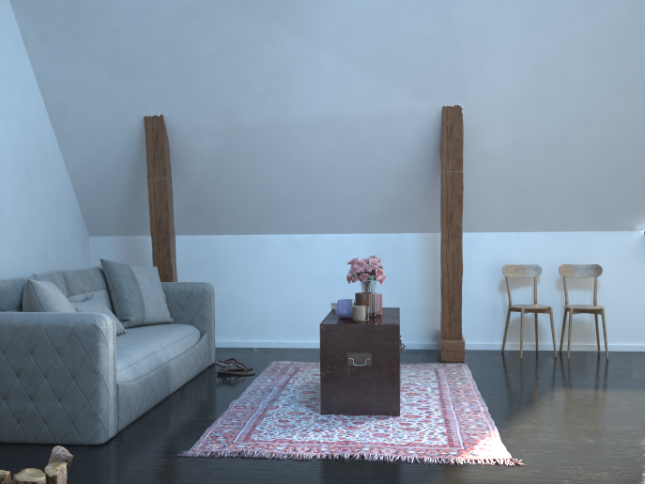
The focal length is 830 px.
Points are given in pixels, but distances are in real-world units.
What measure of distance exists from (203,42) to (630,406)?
3.60 metres

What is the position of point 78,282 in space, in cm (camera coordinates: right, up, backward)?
(-156, -26, -525)

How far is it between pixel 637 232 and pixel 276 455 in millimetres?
4157

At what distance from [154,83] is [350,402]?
2.91 meters

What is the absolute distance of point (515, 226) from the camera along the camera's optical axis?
6747mm

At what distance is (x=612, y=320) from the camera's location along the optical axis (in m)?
6.72

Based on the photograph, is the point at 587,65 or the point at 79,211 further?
the point at 79,211

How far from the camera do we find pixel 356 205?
670 centimetres

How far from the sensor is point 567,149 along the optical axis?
623 cm

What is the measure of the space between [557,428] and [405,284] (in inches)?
109

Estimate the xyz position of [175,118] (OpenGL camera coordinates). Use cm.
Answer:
(-112, 93, -625)

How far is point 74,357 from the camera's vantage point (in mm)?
3828

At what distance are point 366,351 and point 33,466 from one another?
180 centimetres

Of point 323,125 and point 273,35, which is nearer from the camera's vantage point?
point 273,35

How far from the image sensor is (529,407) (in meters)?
4.67

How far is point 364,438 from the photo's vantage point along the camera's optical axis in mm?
3977

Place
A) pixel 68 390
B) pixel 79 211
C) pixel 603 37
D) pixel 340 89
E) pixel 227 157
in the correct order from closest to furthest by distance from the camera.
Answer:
pixel 68 390 → pixel 603 37 → pixel 340 89 → pixel 227 157 → pixel 79 211

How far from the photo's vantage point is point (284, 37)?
5741 mm

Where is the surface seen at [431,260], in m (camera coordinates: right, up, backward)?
(0.89, -0.15, -6.85)

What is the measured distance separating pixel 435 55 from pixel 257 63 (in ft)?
4.06

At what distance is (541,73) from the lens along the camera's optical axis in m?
5.82

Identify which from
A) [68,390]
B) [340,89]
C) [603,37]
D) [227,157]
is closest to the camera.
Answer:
[68,390]

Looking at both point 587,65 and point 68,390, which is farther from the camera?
point 587,65
